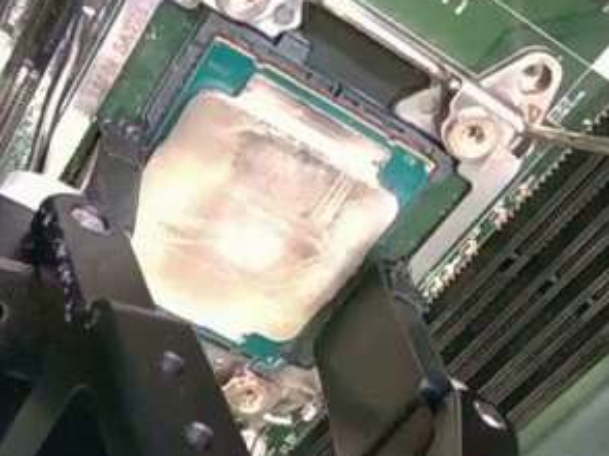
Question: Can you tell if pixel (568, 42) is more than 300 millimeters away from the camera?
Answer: Nope.

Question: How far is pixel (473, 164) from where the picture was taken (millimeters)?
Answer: 150 millimeters.

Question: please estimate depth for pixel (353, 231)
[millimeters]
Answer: 151 millimeters.

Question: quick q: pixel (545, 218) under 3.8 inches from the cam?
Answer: Nope.

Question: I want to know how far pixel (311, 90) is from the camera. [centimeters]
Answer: 14.1 centimeters.

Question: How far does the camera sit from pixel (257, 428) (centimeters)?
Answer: 18.2 centimeters.

